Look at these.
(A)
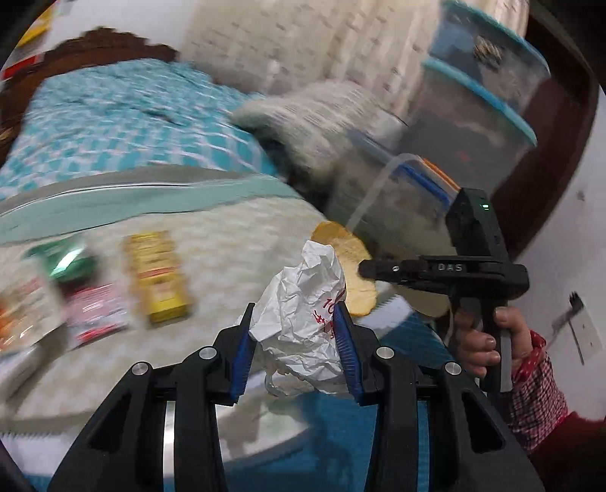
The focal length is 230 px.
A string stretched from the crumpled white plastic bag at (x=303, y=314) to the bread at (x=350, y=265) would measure 16.4 centimeters.
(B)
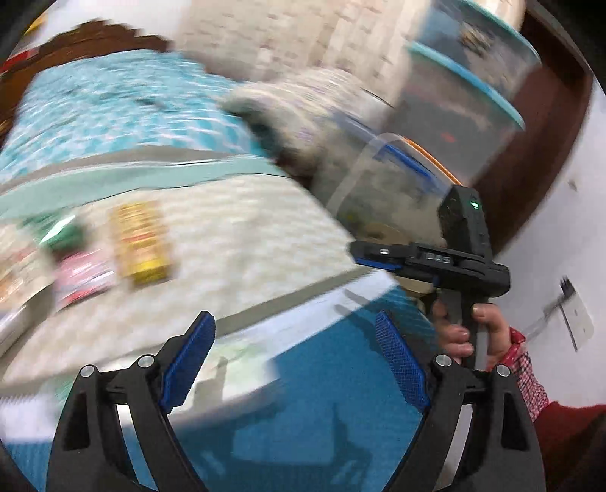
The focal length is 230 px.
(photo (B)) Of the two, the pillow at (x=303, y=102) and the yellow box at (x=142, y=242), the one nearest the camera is the yellow box.
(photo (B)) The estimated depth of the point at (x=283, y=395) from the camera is 19.4 centimeters.
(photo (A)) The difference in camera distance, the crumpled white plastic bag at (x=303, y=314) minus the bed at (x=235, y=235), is -26.0 centimeters.
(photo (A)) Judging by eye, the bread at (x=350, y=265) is 25.2 centimeters from the camera.
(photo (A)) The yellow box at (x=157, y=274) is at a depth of 22.4 centimeters.
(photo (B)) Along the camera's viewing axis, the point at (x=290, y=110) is 55.4 centimeters out.
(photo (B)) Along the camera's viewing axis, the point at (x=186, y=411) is 14.8 centimeters out.
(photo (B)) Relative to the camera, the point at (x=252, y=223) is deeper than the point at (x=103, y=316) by 19.1 centimeters.
